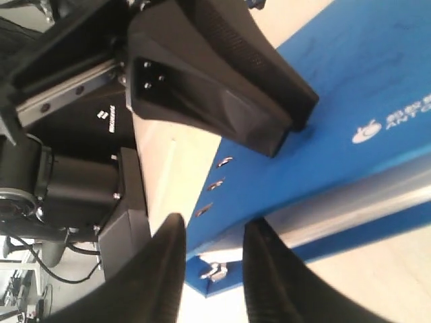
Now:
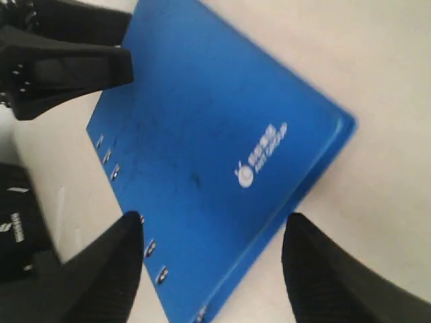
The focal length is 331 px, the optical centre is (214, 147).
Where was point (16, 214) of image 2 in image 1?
[114, 108]
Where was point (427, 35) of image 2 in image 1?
out of view
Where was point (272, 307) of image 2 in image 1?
[417, 276]
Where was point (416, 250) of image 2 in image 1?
out of view
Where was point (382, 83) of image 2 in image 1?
out of view
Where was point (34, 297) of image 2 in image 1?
on the gripper
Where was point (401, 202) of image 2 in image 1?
out of view
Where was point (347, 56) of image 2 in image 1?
out of view
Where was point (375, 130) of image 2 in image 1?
out of view
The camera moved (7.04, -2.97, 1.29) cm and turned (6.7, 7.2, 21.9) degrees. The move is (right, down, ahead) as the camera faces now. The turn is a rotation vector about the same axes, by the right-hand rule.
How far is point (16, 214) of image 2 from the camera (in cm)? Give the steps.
In image 1: (114, 108)
Lens distortion: small
With the camera's turn undone = (114, 108) rotated by (-6.7, -7.2, -21.9) degrees = (67, 195)
Disparity in x = 67 − 16 = 51 px
Pixels from centre = 67 − 214 = -147 px
Depth = (focal length × move right − pixels from centre × move ahead) / disparity = (331 × 7.04 − (-147) × 1.29) / 51 = (2330.24 − (-189.63)) / 51 = 2519.87 / 51 = 49.4 cm
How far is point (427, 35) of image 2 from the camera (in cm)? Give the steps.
In image 1: out of view, so can't triangulate
Depth ≈ 10.8 cm
